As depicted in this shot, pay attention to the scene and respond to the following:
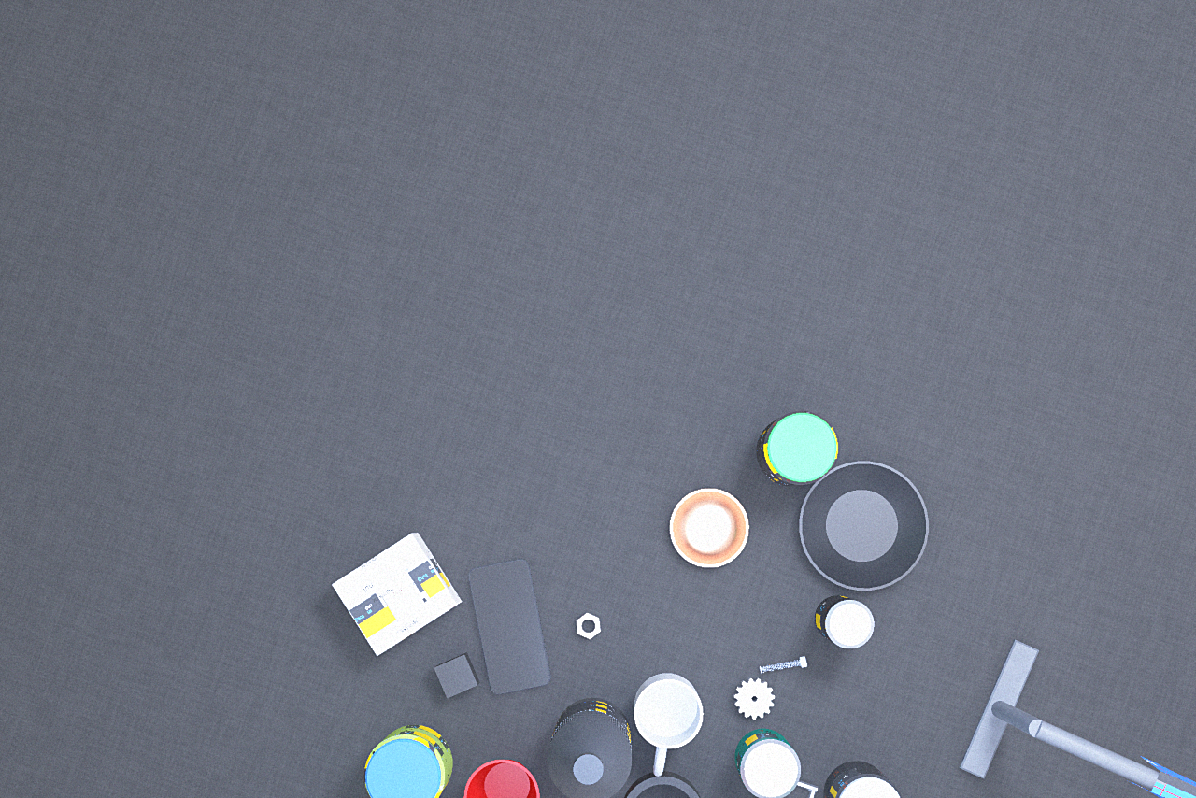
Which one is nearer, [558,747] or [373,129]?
[558,747]

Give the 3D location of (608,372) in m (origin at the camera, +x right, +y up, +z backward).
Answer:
(0.013, 0.031, -2.378)

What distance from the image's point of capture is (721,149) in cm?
239.1

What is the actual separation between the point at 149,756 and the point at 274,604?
0.226 metres

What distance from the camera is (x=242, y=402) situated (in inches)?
93.72

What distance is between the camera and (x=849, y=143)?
7.841ft

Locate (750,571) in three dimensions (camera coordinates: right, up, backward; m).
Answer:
(0.177, -0.199, -2.363)

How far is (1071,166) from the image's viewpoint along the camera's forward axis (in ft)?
7.826

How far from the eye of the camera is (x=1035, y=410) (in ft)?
7.774

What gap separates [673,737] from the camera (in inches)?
91.88

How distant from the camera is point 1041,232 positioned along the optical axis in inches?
93.75

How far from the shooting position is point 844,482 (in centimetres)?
235.6

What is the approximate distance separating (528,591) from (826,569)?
1.127 feet

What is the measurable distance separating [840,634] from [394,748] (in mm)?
501

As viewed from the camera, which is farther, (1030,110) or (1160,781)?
(1030,110)

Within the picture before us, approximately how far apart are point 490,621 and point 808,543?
377 millimetres

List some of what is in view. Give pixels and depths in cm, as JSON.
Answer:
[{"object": "mug", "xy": [667, 714], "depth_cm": 235.0}, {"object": "bowl", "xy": [709, 527], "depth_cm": 236.2}]
